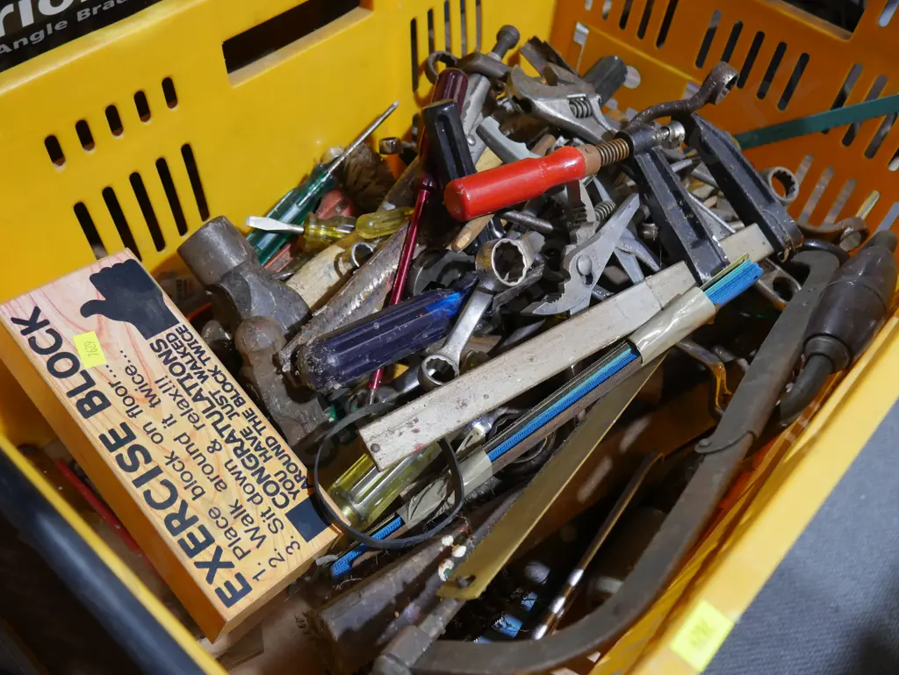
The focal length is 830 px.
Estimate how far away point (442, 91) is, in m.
0.52
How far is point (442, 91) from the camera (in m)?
0.52
